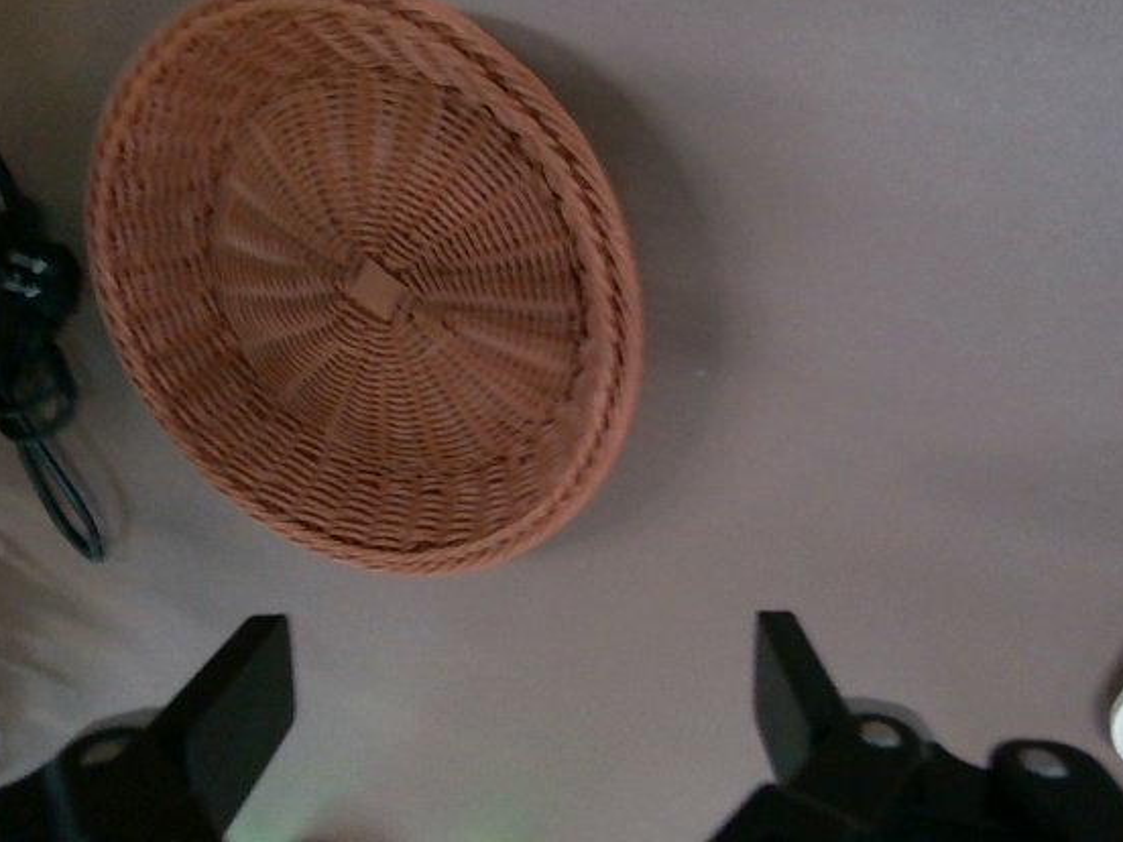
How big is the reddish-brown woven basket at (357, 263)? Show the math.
Actual size ≈ 28.7 cm
Edge pixels: (162, 26), (571, 517)
Size in the image = √((571 - 162)² + (517 - 26)²) = 639 px
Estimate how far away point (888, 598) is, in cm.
41.3
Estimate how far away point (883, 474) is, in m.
0.39
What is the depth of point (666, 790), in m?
0.50
